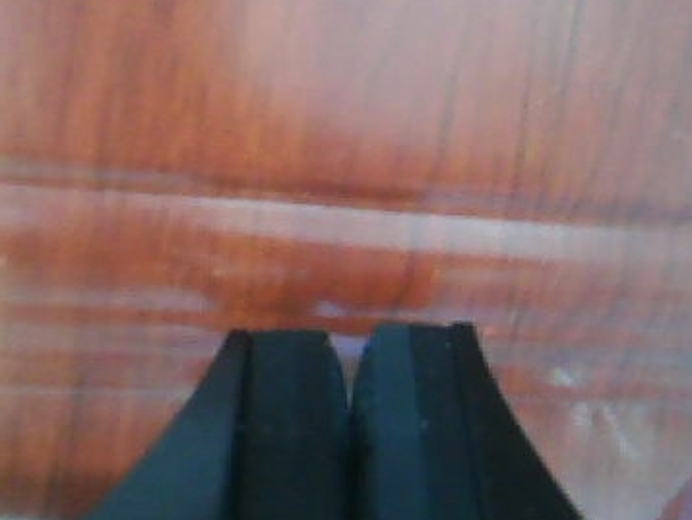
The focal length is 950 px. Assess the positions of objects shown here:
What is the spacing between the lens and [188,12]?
5.06 inches

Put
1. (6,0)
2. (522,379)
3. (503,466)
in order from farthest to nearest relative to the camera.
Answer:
(522,379) > (6,0) > (503,466)

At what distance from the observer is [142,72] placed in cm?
13.0

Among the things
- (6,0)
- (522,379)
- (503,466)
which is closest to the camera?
(503,466)

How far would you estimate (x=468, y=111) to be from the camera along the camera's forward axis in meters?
0.14

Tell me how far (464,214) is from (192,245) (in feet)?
0.13

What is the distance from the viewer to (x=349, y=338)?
0.14m

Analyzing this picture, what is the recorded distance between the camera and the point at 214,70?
13.1 cm

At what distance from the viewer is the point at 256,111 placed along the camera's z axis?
133 mm

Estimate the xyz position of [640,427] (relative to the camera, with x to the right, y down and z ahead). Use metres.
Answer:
(0.047, 0.026, 0.155)

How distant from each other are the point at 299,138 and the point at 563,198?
0.04m

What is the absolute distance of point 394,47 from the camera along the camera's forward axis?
0.438ft

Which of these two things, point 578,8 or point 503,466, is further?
point 578,8

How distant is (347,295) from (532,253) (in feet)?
0.09

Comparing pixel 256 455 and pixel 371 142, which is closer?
pixel 256 455

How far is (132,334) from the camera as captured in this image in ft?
0.46

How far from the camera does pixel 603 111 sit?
14.1 centimetres

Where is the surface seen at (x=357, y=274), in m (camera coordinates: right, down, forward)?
(0.002, 0.002, 0.142)

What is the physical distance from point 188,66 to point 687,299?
8.4 centimetres

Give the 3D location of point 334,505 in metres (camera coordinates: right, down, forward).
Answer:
(-0.001, 0.021, 0.087)
